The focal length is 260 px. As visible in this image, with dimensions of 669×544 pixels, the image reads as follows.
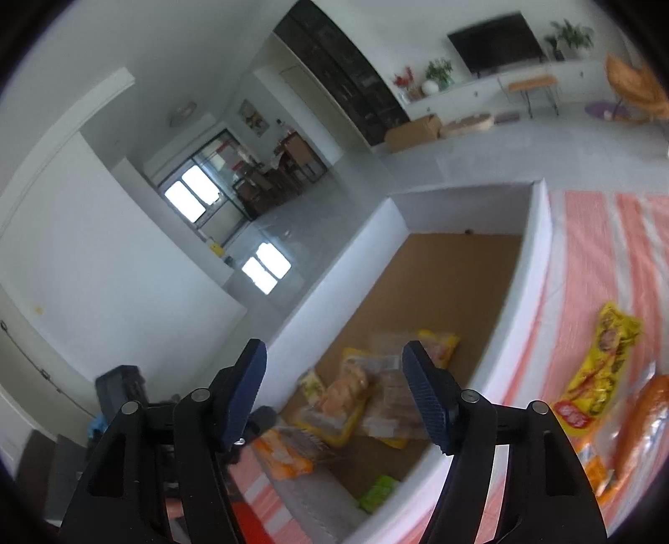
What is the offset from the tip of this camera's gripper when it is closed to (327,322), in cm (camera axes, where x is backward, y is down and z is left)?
(-28.4, 3.7, 0.7)

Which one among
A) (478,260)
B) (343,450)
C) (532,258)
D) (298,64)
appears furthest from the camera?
(298,64)

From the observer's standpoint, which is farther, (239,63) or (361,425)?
(239,63)

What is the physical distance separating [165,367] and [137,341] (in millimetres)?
338

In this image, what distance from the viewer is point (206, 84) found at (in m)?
2.71

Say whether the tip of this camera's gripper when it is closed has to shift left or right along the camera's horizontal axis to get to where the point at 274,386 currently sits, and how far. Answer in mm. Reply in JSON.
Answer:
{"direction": "left", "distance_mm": 90}

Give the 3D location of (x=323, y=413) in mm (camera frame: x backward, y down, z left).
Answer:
(-309, 181, 11)

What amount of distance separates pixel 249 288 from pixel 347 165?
7.079ft

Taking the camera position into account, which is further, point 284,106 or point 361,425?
point 284,106

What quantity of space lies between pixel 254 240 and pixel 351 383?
362.7 centimetres

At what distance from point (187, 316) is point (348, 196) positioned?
1.89 metres

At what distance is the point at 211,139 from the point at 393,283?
5.36 meters

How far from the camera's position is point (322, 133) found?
3790mm

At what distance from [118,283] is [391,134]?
114.82 inches

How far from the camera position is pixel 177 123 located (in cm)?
309.8

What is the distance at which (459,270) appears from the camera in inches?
13.77

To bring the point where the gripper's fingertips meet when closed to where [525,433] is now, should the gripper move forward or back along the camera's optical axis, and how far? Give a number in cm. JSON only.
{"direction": "back", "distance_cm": 7.7}

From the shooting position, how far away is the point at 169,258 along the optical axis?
1.73 meters

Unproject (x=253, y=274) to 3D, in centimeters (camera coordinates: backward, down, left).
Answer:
(-273.1, -3.0, 85.3)

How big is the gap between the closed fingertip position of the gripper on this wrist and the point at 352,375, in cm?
21.8

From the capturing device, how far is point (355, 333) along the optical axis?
1.328 ft

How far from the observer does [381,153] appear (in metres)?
2.87

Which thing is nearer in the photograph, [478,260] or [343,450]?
[343,450]

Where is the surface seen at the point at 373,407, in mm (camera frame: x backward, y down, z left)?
(-284, 159, -51)

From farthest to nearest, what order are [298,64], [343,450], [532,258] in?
[298,64], [343,450], [532,258]

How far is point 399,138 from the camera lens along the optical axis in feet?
7.83

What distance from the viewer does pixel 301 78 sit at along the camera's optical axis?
11.092 ft
